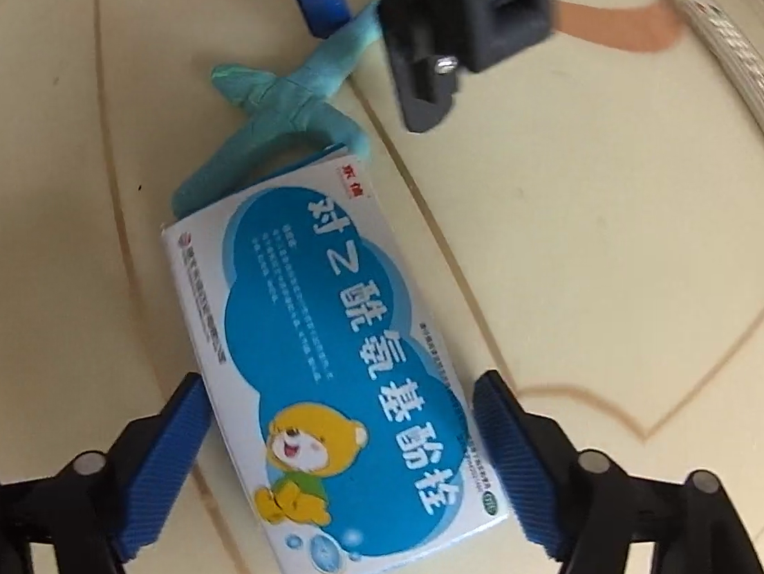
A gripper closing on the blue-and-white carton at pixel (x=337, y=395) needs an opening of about 5.6cm.
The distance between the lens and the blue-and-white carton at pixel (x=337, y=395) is 9.3cm.
